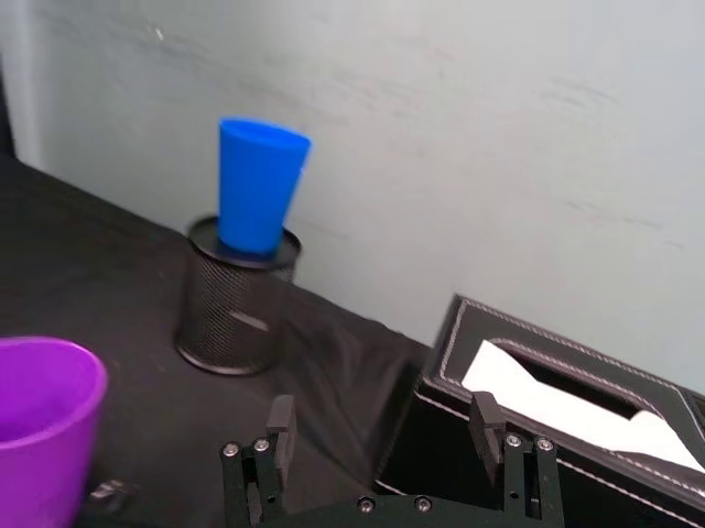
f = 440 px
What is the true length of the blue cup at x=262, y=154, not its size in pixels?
0.095 m
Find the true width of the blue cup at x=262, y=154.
0.050 m
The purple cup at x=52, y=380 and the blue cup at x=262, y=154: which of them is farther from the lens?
The blue cup
